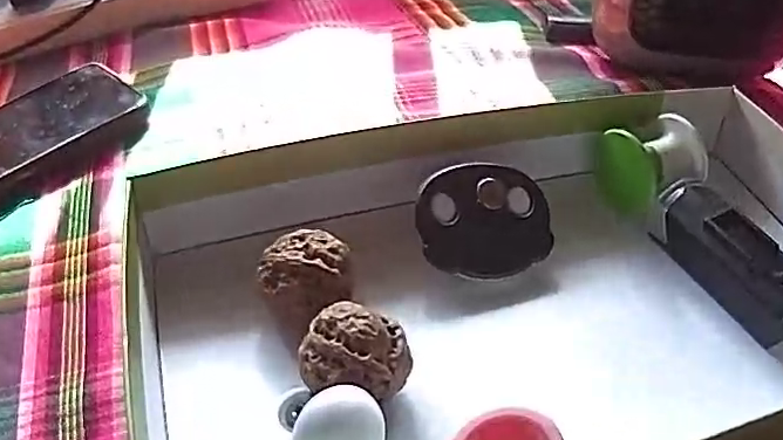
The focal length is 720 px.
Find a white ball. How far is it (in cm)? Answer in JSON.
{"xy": [338, 438], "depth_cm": 16.8}
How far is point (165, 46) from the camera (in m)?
0.350
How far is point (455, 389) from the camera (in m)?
0.205
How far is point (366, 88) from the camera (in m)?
0.321
